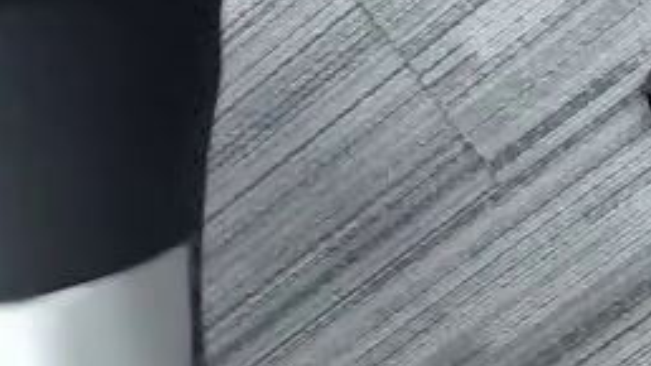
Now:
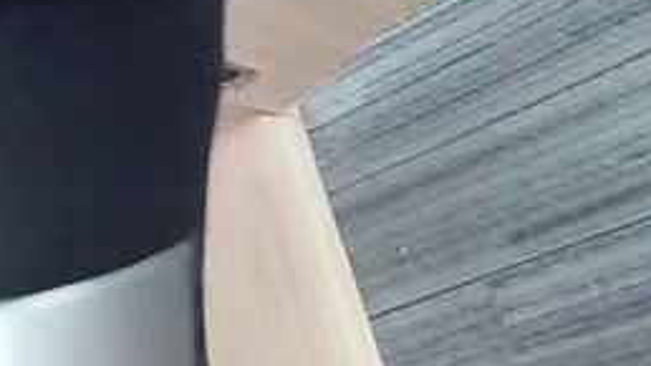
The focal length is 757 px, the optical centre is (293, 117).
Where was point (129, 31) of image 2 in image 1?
on the gripper
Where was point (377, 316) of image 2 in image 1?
out of view
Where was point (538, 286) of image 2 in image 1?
out of view
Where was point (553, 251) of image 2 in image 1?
out of view
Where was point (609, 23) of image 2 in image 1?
hidden
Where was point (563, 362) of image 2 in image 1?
out of view
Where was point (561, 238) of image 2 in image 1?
out of view
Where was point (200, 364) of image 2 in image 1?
on the gripper
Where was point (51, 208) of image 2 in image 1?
on the gripper
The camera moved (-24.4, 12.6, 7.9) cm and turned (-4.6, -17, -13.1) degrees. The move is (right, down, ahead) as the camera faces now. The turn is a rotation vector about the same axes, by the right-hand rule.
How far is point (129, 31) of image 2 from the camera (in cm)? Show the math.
Match in image 1: it moves with the camera, so can't triangulate
Depth by eye ≈ 5.6 cm
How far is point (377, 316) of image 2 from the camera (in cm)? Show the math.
Match in image 1: out of view, so can't triangulate
Depth by eye ≈ 67.1 cm
